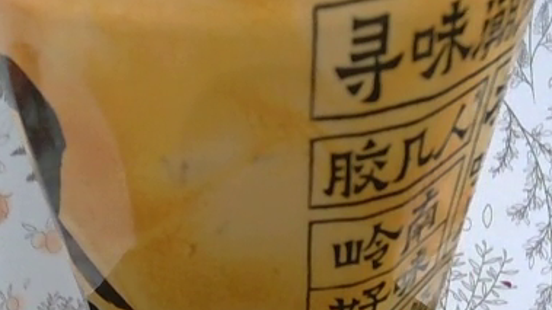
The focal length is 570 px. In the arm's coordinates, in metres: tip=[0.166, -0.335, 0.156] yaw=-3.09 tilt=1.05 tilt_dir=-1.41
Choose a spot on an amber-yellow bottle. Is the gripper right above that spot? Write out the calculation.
Amber-yellow bottle: at (236, 155)
Where the gripper would land: (264, 285)
Gap right in the image ≈ 0.019 m, after correcting for the viewing angle (in raw pixels, the point is left of the landing spot)
Gap up in the image ≈ 0.007 m
Image right, in the arm's axes = (cos(yaw), sin(yaw)) = (cos(-3.09), sin(-3.09)) = (-0.999, -0.052)
Image up, in the arm's axes = (-sin(yaw), cos(yaw)) = (0.052, -0.999)
Move = gap right · image right + gap up · image up = 0.019 · (-0.999, -0.052) + 0.007 · (0.052, -0.999) = (-0.019, -0.008) m
Target = tip + move = (0.166, -0.335) + (-0.019, -0.008) = (0.147, -0.343) m
Length of the move = √((-0.019)² + (-0.008)²) = 0.021 m
Lined up (within 0.02 m)? 0.021 ≥ 0.02, so no
